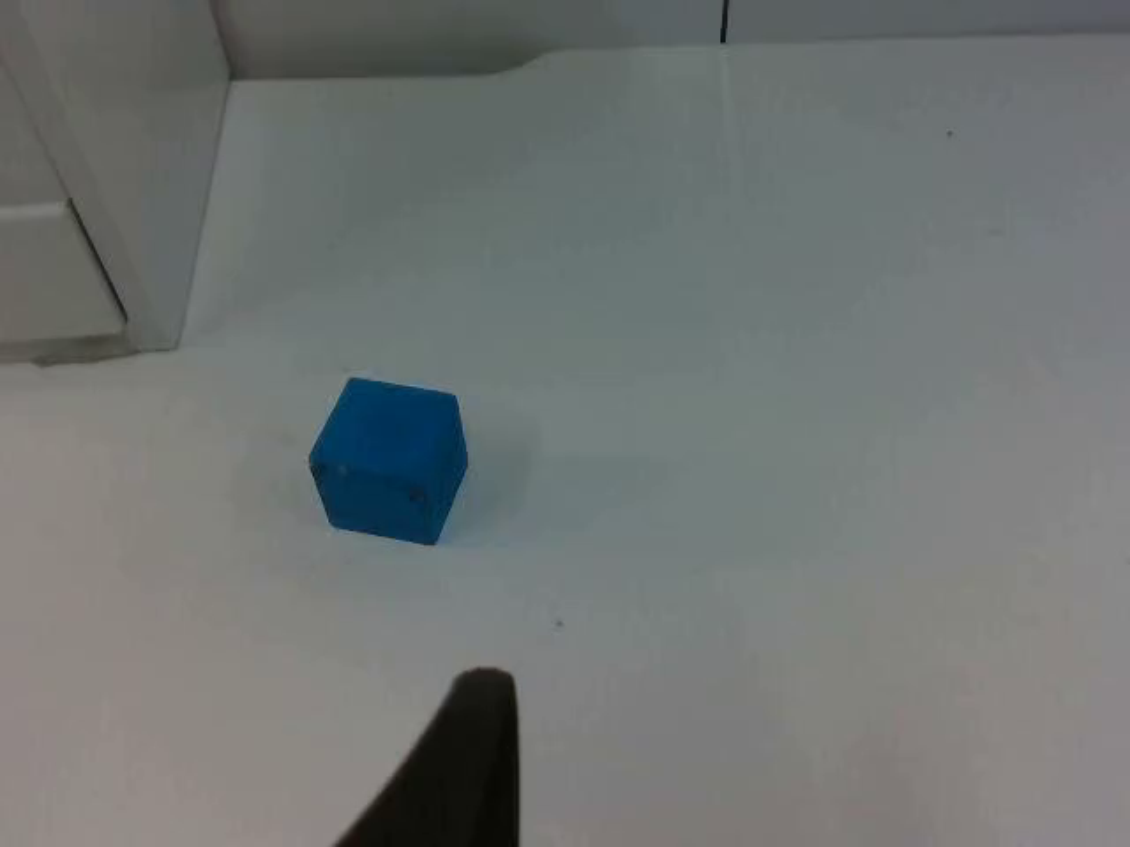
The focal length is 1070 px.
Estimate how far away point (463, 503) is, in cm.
48.8
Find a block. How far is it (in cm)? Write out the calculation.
Pixel: (391, 461)
Endpoints: (374, 533), (403, 385)
Apparent size = sqrt((403 - 374)**2 + (533 - 385)**2) = 151 px
Physical size ~ 6.7 cm
Depth = focal length * physical size / apparent size = 1070 * 6.7 / 151 = 47.5 cm
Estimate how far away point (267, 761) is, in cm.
41.4
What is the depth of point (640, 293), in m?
0.569
